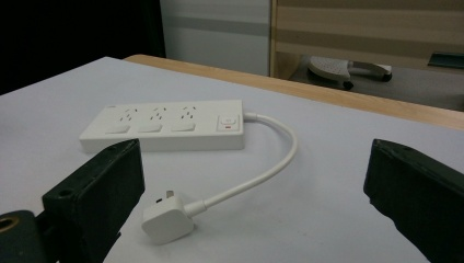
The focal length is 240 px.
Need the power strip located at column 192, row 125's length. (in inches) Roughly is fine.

8 inches

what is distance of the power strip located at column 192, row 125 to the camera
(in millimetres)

306 millimetres

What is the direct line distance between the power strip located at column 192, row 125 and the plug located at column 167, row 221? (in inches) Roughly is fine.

5 inches

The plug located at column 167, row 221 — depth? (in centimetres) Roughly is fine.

20 centimetres

